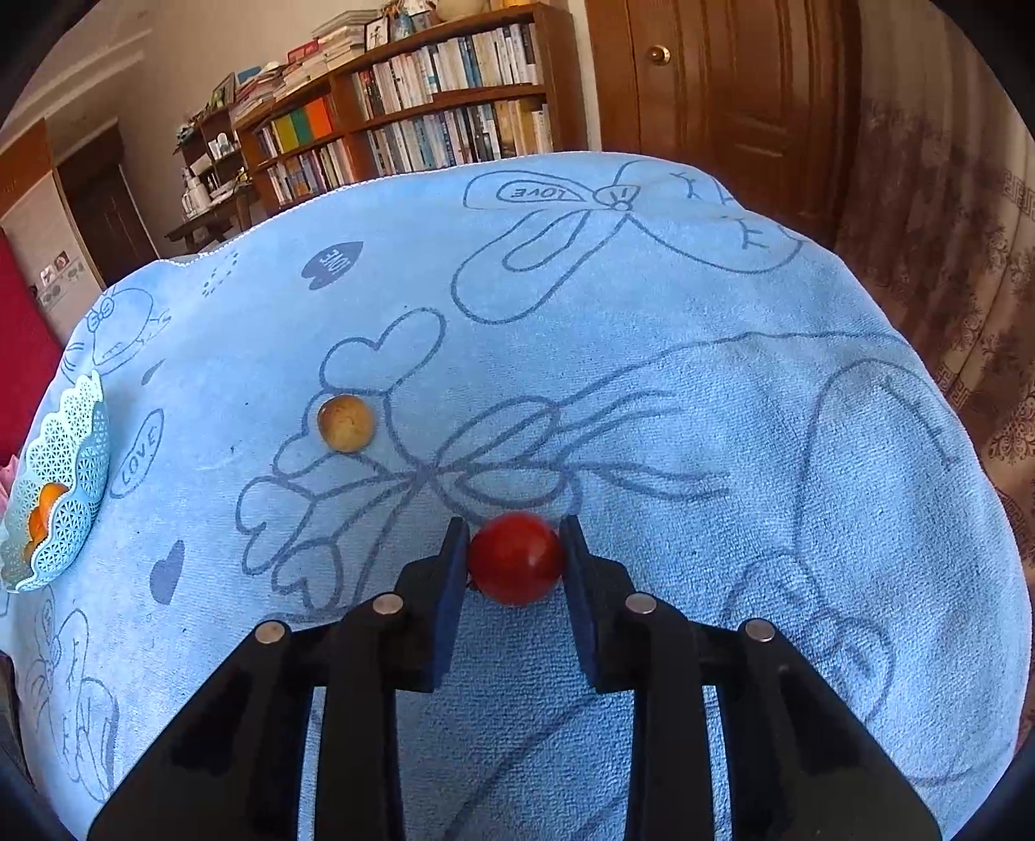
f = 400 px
If the camera's view of one object were obstructed by the other after lining them up, which would be getting obstructed, the small yellow-brown fruit at (347, 422) or the small red fruit at (515, 563)?
a) the small red fruit b) the small yellow-brown fruit
Answer: b
Trimming the picture strip by strip from its top, does the small red fruit at (515, 563) survive longer than the small yellow-brown fruit at (347, 422)?
a) yes b) no
Answer: a
Viewed upside down, would the small red fruit at (515, 563) look lower in the photo than the small yellow-brown fruit at (347, 422)?
a) yes b) no
Answer: b
